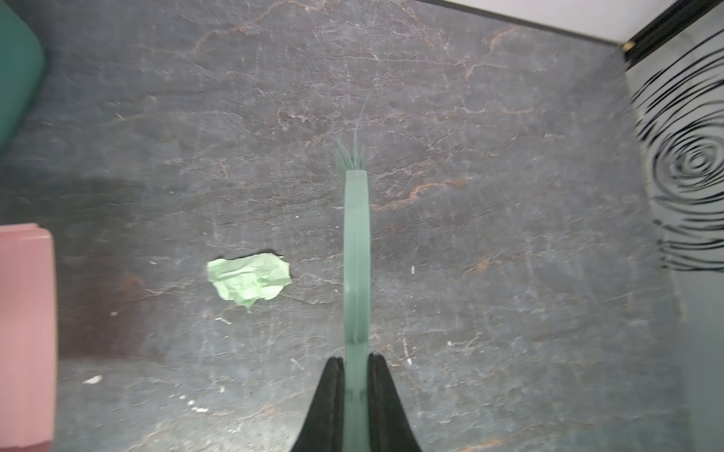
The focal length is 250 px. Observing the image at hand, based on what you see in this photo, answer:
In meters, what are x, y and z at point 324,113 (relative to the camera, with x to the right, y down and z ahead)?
(-0.037, -0.133, 0.321)

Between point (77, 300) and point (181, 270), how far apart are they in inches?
3.67

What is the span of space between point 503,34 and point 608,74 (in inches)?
6.97

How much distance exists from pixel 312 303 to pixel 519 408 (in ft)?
0.80

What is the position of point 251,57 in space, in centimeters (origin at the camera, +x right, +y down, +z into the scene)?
(-13.2, -20.3, 32.7)

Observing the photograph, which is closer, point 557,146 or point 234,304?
point 234,304

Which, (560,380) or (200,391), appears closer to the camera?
(200,391)

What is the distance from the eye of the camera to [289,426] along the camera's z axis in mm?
239

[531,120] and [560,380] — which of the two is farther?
[531,120]

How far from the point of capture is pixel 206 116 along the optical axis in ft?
0.99

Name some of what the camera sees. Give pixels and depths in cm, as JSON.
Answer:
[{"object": "green brush", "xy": [356, 254], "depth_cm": 9.0}]

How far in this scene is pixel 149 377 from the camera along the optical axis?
0.773 feet

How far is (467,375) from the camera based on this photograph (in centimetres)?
27.0

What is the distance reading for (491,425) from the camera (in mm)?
261

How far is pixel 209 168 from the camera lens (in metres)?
0.29

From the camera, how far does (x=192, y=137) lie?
0.962 feet

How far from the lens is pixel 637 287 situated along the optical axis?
0.32 metres

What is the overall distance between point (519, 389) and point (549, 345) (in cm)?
6.1
